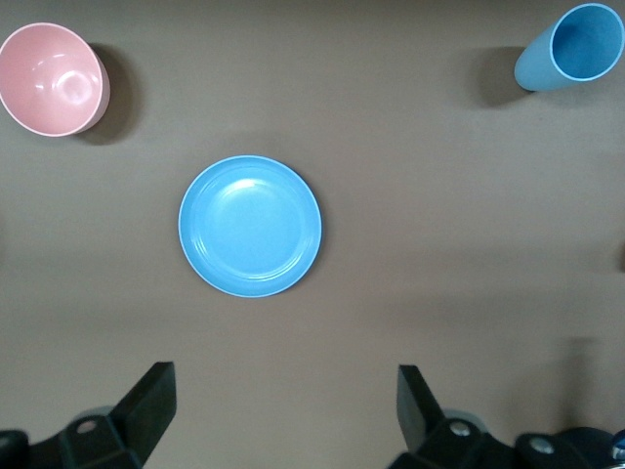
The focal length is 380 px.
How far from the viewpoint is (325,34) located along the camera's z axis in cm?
50.1

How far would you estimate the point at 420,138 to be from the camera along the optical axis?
1.698 ft

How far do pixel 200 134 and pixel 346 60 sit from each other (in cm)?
22.3

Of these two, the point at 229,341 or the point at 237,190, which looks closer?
the point at 237,190

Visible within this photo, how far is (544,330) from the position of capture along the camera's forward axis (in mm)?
554

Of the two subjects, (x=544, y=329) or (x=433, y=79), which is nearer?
(x=433, y=79)

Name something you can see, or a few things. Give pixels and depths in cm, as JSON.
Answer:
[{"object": "pink bowl", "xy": [52, 78], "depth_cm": 50.2}, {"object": "blue plate", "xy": [251, 226], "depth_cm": 53.7}, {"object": "tipped blue cup", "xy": [570, 46], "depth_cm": 46.7}]

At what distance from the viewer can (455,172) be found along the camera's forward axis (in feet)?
1.716

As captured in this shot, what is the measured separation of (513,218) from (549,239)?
6.2 centimetres

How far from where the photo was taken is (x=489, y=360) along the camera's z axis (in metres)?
0.563

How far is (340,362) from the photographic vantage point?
0.570 m

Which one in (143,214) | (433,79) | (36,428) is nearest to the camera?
(433,79)

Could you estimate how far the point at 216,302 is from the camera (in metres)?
0.561

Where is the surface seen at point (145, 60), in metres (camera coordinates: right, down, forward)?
(-0.231, -0.240, 0.512)

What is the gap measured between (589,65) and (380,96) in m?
0.248

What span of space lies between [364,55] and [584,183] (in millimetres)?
352

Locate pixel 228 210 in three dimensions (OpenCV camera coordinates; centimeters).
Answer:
(-12.3, -3.6, 53.4)

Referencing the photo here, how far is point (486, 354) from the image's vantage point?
1.842 feet
